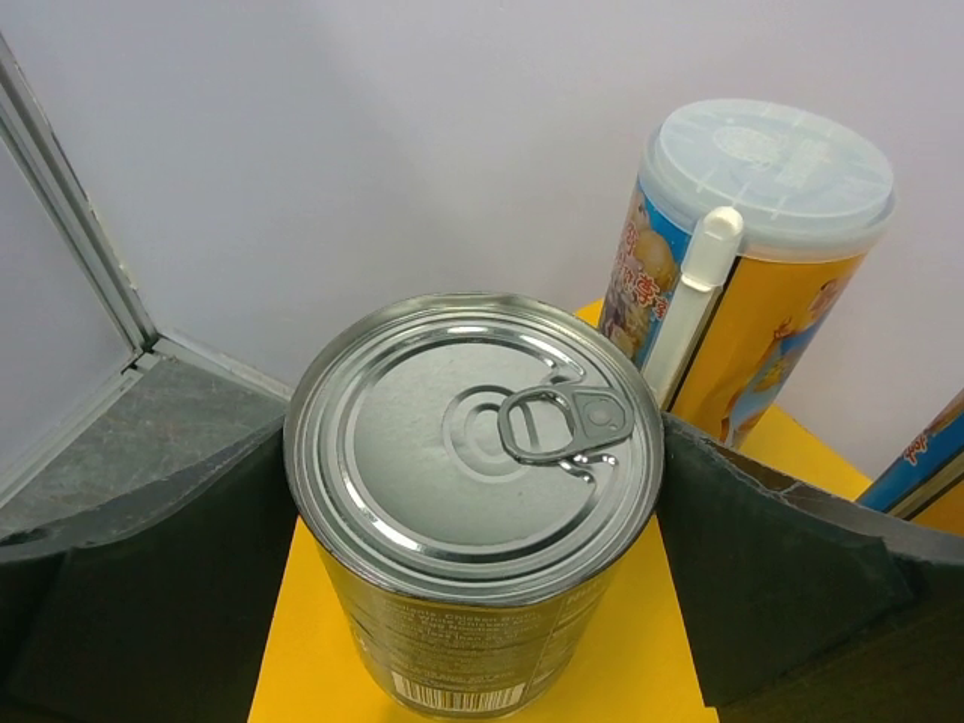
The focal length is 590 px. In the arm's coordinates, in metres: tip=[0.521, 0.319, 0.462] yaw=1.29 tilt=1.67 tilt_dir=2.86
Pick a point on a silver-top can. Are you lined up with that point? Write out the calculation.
Silver-top can: pixel (473, 437)
Where the gripper would land if it went straight down: (474, 429)
Gap right in the picture ≈ -0.001 m
Gap up in the picture ≈ -0.020 m
Picture right, in the arm's axes = (cos(yaw), sin(yaw)) = (cos(1.29), sin(1.29)) = (0.277, 0.961)
Picture up, in the arm's axes = (-sin(yaw), cos(yaw)) = (-0.961, 0.277)
Move = gap right · picture right + gap up · picture up = -0.001 · (0.277, 0.961) + (-0.020) · (-0.961, 0.277) = (0.019, -0.007) m
Target = tip + move = (0.521, 0.319) + (0.019, -0.007) = (0.540, 0.312) m
Distance to move = √(0.019² + (-0.007)²) = 0.02025 m
Lined up (within 0.02 m)? 0.02025 ≥ 0.02, so no
